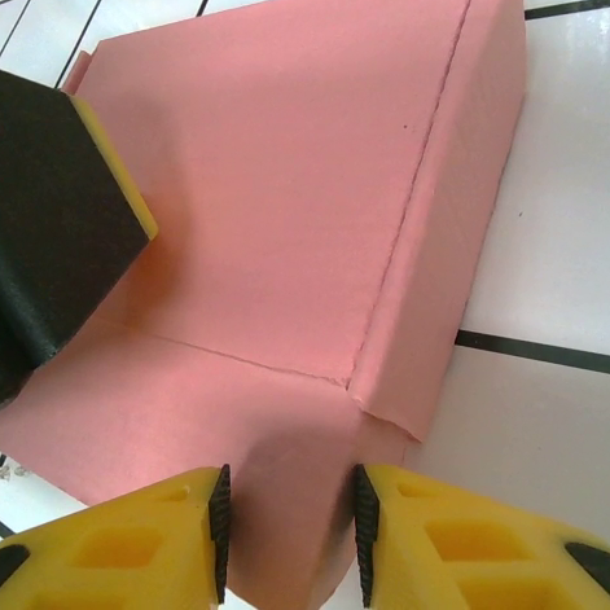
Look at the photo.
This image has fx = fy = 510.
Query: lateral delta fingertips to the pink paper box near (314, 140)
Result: right 0.5 cm
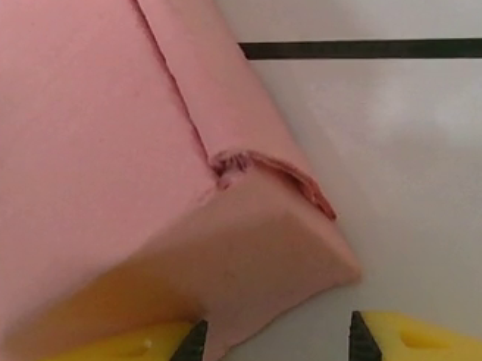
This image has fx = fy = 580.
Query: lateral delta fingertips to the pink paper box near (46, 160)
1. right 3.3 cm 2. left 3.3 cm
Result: 2
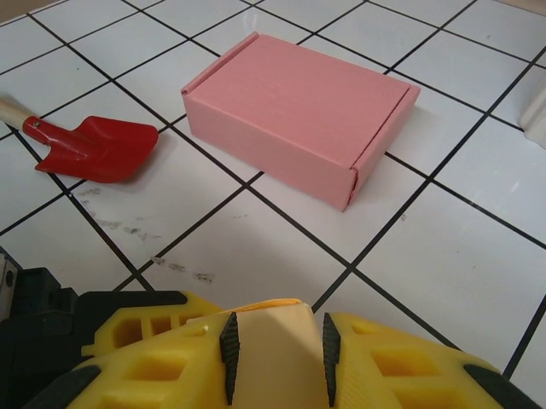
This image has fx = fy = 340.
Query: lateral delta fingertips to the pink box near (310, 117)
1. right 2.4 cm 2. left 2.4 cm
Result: 1
